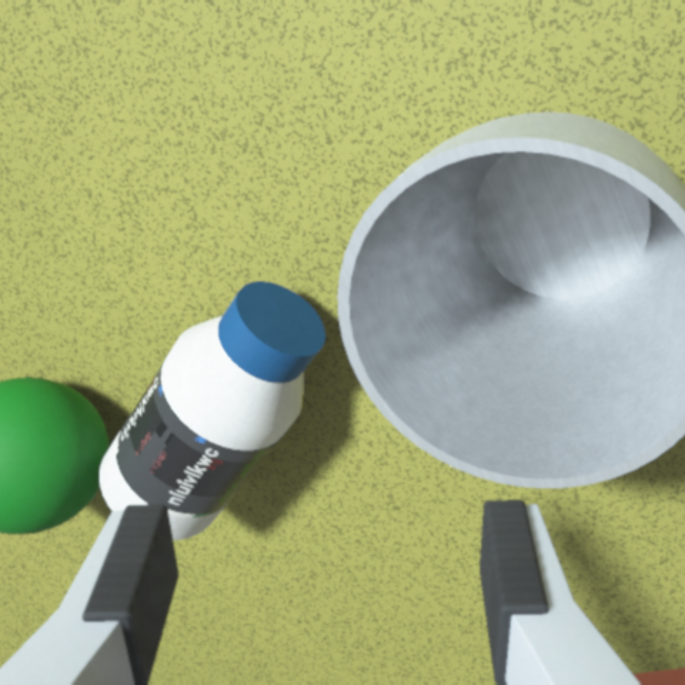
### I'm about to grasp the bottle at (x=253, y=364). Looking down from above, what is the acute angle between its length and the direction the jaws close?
Around 56°.

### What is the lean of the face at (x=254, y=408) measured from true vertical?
Around 48°.

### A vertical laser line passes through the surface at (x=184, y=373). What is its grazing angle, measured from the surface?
Around 45°.

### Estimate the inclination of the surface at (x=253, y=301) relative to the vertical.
Around 0°.

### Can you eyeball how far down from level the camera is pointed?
Around 55°.

